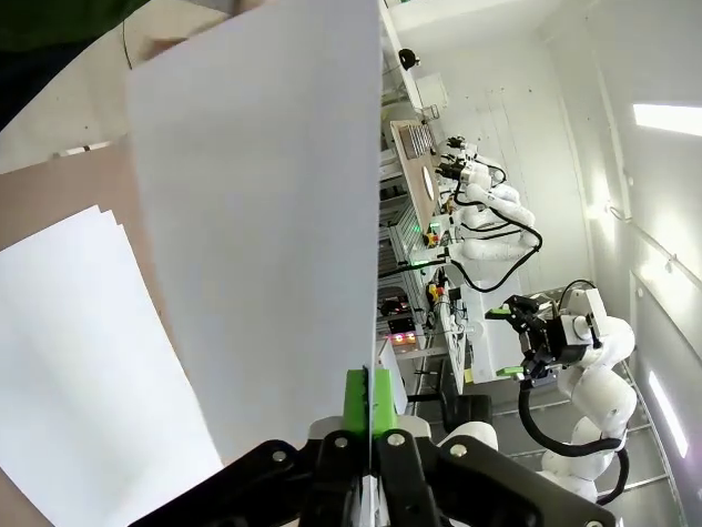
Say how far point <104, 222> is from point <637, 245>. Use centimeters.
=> Somewhere around 398.8 cm.
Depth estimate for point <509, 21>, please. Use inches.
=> The depth is 132.4 in.
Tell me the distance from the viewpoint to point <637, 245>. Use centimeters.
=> Close to 306.6 cm.
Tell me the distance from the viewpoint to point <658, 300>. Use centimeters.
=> Looks like 271.4 cm.
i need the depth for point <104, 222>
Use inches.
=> Somewhere near 12.9 in.
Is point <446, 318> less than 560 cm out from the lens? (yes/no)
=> Yes.
